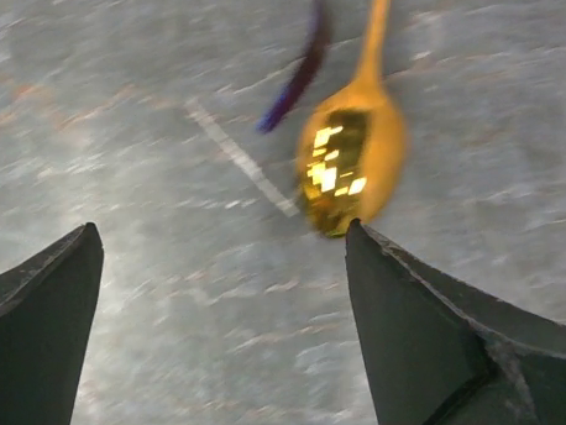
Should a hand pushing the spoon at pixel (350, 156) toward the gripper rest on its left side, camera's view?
no
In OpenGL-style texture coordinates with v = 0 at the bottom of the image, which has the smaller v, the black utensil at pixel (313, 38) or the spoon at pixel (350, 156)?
the spoon
